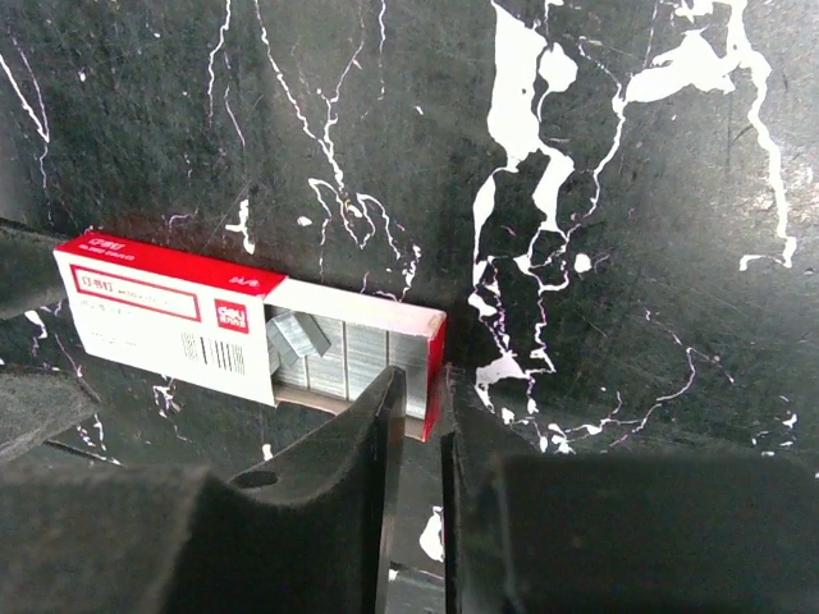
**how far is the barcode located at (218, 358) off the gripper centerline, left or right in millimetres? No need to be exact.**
Left 59 millimeters

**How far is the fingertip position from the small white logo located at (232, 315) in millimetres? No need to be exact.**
Roughly 54 millimeters

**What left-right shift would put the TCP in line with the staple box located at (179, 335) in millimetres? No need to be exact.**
Left 69 millimeters

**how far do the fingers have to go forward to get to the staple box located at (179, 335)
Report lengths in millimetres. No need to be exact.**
Roughly 16 millimeters

